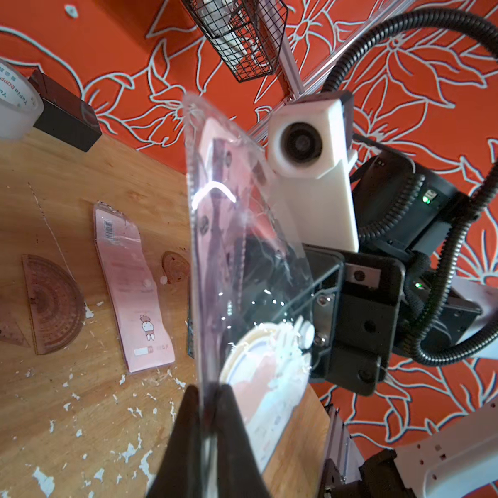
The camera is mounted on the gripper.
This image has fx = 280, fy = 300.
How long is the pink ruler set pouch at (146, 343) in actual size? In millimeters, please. 223 mm
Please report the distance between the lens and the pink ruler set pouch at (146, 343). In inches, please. 13.5 in
